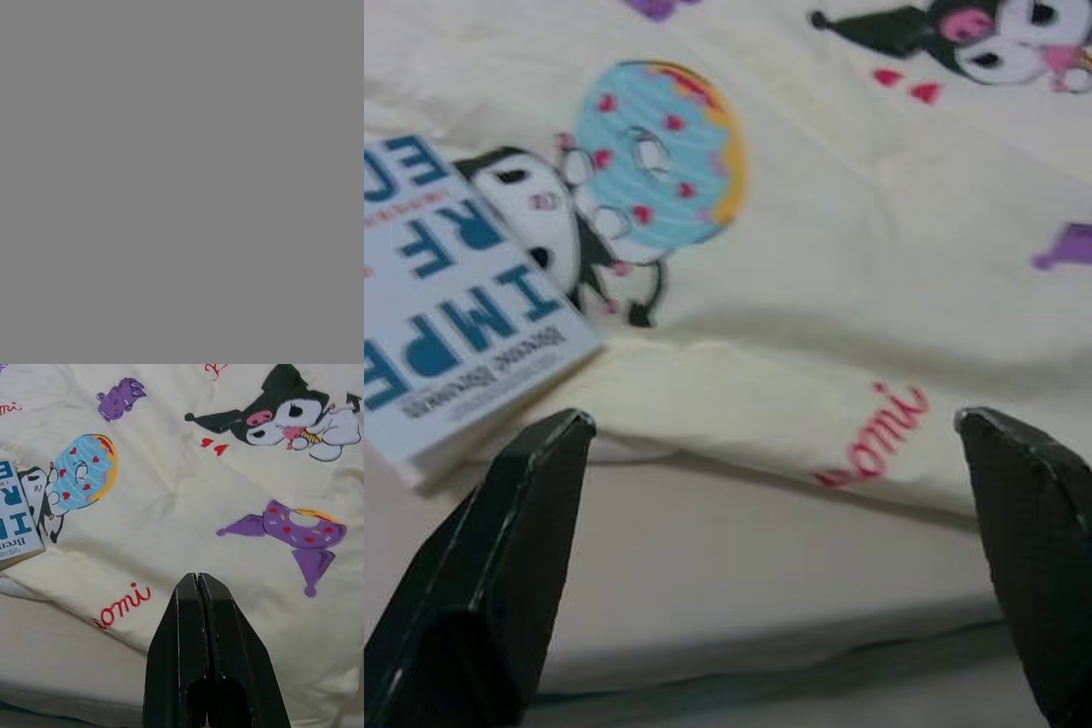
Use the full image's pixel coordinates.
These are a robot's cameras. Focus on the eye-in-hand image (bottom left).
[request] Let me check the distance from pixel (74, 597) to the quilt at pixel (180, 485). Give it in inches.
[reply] 7.9 inches.
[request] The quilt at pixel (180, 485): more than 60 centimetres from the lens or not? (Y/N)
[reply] N.
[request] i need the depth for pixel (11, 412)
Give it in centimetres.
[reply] 56.4 centimetres.
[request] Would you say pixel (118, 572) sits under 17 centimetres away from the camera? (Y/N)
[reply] N.
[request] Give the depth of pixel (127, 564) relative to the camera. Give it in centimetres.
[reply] 37.1 centimetres.
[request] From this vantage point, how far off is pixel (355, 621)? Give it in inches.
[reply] 11.6 inches.
